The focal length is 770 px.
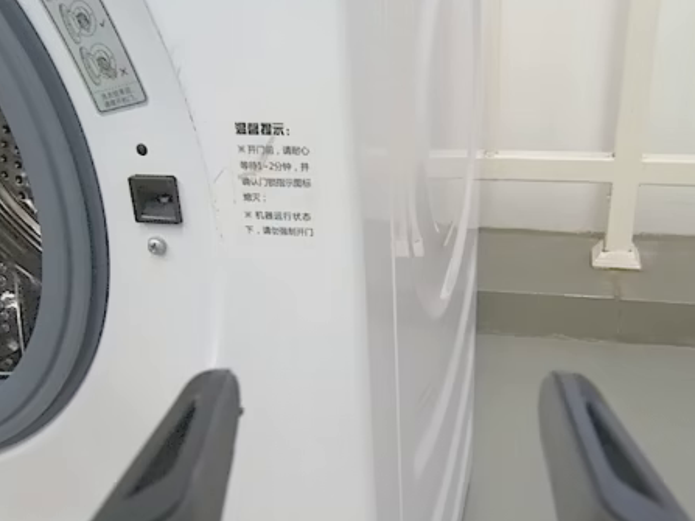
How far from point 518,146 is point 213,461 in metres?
1.293

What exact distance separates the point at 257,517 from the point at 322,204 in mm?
174

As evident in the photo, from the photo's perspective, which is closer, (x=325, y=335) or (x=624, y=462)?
(x=624, y=462)

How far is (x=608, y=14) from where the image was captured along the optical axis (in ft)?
4.050

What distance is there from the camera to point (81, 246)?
36.5 cm

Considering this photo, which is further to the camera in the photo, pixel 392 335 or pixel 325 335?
pixel 392 335

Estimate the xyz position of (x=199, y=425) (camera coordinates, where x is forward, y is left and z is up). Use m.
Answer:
(0.096, 0.019, -0.021)

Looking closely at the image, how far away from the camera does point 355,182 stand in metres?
0.306

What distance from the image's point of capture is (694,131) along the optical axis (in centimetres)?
127.5

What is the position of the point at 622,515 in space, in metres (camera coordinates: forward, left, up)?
(0.080, -0.030, -0.028)

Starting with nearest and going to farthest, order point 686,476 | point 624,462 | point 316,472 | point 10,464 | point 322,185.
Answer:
point 624,462
point 322,185
point 316,472
point 10,464
point 686,476

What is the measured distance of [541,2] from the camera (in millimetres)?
1260

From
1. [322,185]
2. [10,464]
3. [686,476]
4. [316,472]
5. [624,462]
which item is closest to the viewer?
[624,462]

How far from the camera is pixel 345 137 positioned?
29.8 cm

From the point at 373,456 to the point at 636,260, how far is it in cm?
97.4

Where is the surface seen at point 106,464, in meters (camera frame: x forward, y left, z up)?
(0.422, 0.136, -0.115)

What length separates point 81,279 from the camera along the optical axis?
1.222ft

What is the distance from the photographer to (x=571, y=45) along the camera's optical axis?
126.5 cm

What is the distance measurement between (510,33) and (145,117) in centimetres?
106.0

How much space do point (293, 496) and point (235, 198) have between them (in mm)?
153

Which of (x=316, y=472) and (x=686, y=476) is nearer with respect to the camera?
(x=316, y=472)

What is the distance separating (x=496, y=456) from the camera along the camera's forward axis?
0.911 m

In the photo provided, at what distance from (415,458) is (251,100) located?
10.03 inches
